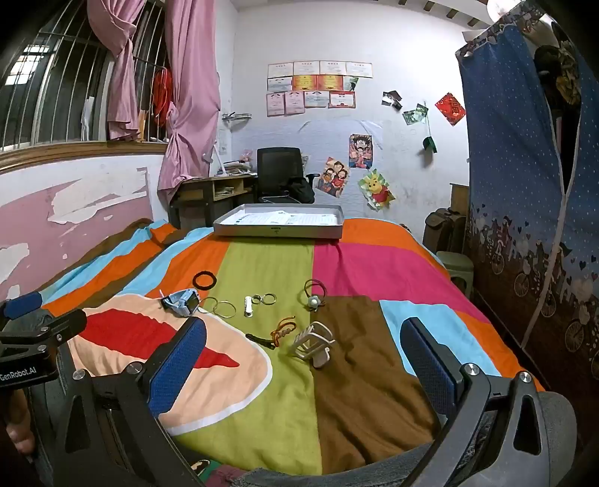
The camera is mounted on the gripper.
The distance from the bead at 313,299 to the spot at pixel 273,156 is 2043 mm.
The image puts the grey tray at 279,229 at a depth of 564 mm.
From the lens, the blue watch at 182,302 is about 375 mm away.
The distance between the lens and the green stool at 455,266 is 1036 mm.
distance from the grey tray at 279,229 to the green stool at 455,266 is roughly 1009 mm
